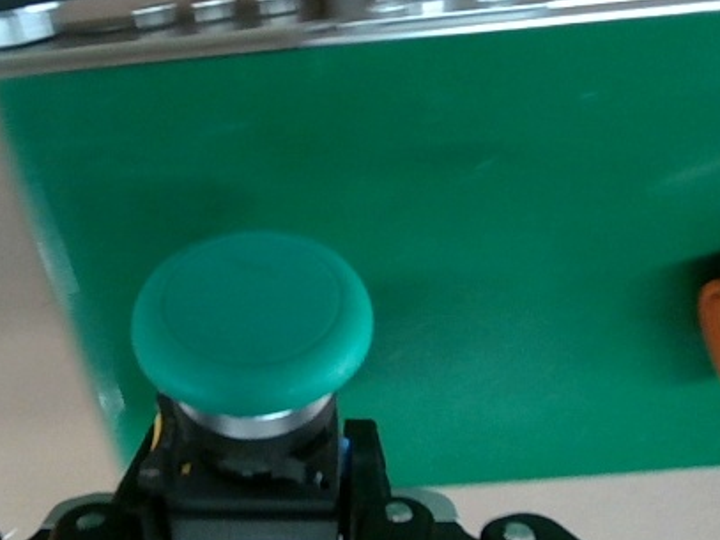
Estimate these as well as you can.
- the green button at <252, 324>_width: 4.4 cm
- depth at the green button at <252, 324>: 12.5 cm
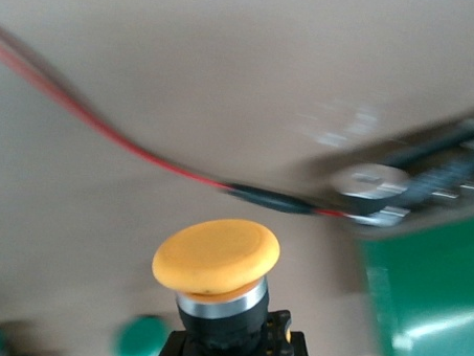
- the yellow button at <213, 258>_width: 3.8 cm
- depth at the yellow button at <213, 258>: 12.0 cm
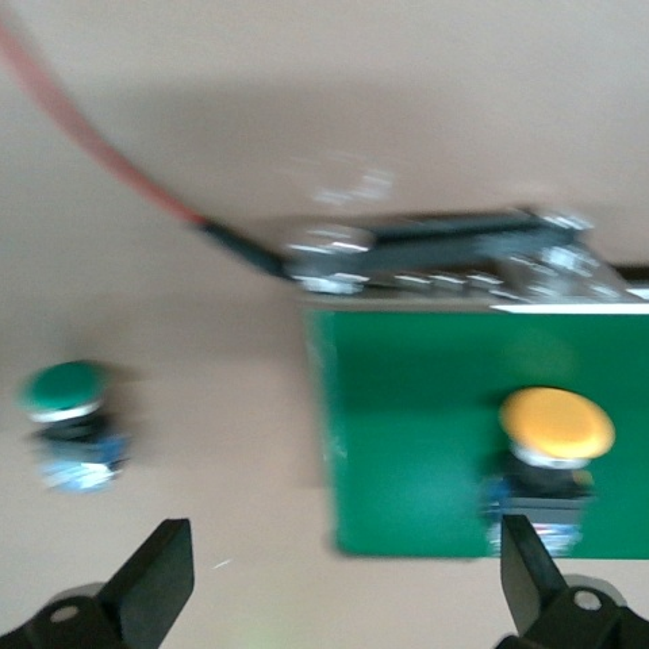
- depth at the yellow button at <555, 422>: 22.1 cm
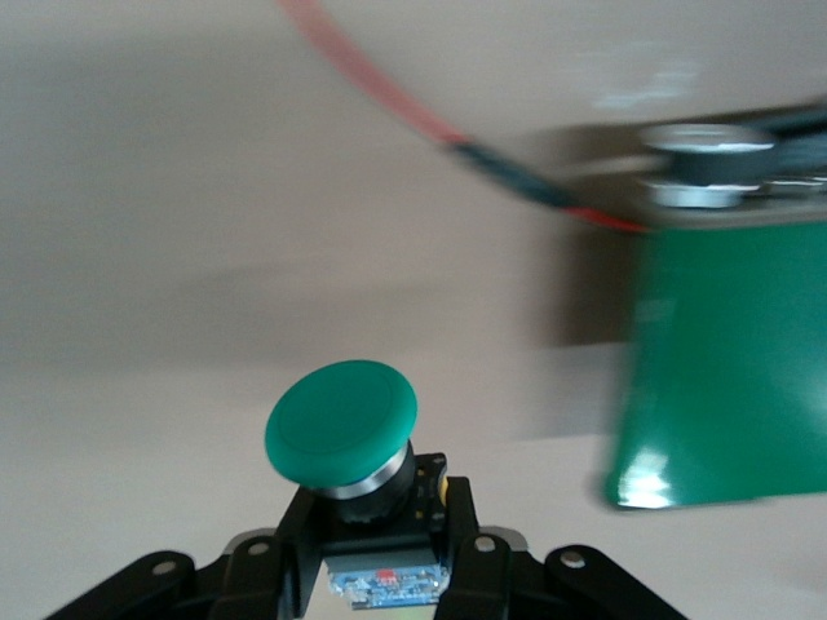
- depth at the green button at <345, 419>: 12.5 cm
